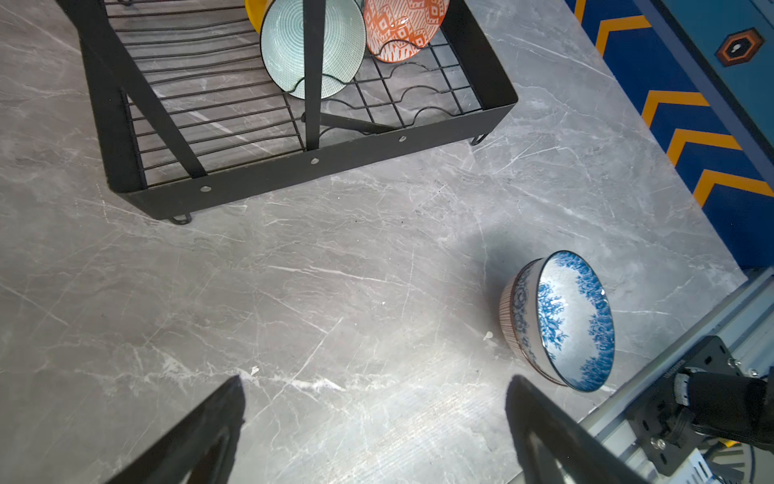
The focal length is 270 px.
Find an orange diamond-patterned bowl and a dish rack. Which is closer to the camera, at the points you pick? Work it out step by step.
Orange diamond-patterned bowl: at (401, 22), depth ≈ 37.6 cm
Dish rack: at (208, 138), depth ≈ 30.1 cm
Depths: 30.1 < 37.6
Closer: dish rack
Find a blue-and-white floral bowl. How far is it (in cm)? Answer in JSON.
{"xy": [554, 306], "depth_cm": 30.5}
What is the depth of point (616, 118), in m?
0.472
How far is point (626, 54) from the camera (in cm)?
53.1
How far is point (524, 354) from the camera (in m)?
0.252
